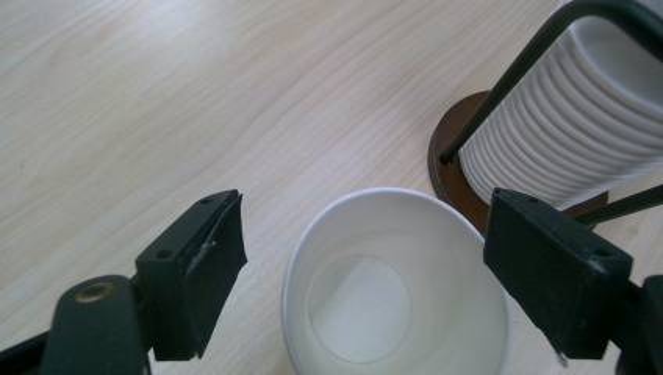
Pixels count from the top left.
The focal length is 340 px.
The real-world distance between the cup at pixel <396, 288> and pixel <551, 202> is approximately 3.5 in.
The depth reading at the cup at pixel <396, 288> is 7.2 in.
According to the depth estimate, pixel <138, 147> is 7.9 in from the camera.
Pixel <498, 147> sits 6.3 in from the camera.
